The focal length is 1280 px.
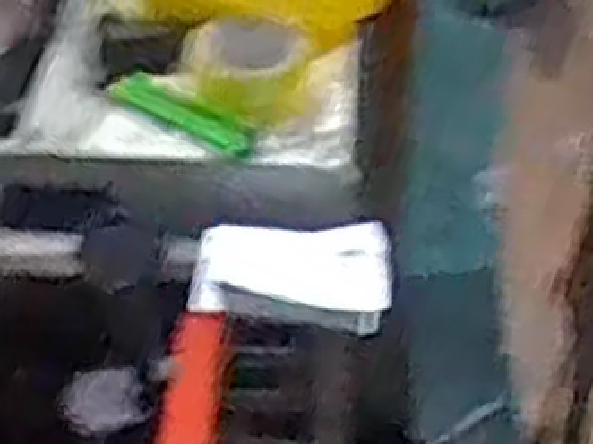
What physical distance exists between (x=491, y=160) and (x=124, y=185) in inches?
32.90

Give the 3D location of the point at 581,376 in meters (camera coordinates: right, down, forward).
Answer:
(0.330, 0.181, 1.517)

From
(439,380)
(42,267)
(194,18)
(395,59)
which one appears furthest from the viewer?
(439,380)

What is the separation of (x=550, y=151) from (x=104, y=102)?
0.766 m

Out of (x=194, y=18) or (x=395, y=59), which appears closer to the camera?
(x=194, y=18)

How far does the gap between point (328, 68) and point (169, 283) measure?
0.226 m

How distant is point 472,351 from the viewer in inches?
78.07

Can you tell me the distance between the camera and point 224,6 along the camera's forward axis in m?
1.050

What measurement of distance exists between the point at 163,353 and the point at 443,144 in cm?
76.8

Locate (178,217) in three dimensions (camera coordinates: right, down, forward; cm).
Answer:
(-8.9, -0.3, 95.5)

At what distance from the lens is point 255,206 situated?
95.6 centimetres

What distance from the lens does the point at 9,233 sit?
940mm

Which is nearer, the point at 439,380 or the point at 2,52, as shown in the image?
the point at 2,52

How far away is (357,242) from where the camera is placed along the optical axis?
3.103 feet

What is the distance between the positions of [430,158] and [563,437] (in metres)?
0.405

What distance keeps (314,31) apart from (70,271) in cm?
29.5

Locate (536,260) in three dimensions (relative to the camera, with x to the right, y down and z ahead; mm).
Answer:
(319, 52, 1741)

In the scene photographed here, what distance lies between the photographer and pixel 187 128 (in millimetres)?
960

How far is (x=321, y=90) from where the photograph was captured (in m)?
1.023

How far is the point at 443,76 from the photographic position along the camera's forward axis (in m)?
1.511

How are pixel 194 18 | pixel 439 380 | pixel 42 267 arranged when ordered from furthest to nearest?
1. pixel 439 380
2. pixel 194 18
3. pixel 42 267

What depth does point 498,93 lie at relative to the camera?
1.546 metres

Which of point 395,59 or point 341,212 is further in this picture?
point 395,59
